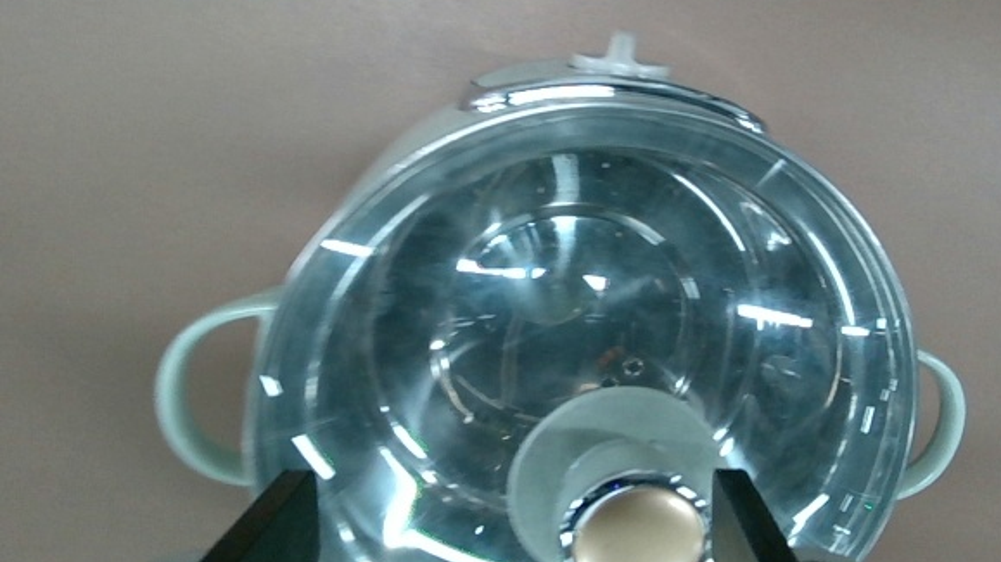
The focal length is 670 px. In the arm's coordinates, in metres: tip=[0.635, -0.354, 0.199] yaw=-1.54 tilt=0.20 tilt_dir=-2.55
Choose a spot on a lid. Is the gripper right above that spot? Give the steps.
Lid: at (528, 270)
Spot straight below the gripper: (502, 315)
Offset right in the picture ≈ 0.011 m
Offset up in the picture ≈ 0.019 m
Picture right, in the arm's axes = (cos(yaw), sin(yaw)) = (cos(-1.54), sin(-1.54)) = (0.031, -1.000)
Picture up, in the arm's axes = (-sin(yaw), cos(yaw)) = (1.000, 0.031)
Move = offset right · picture right + offset up · picture up = 0.011 · (0.031, -1.000) + 0.019 · (1.000, 0.031) = (0.019, -0.010) m
Target = tip + move = (0.635, -0.354) + (0.019, -0.010) = (0.654, -0.364) m
Length of the move = √(0.019² + (-0.010)²) = 0.021 m
Lined up (within 0.02 m)? 0.021 ≥ 0.02, so no
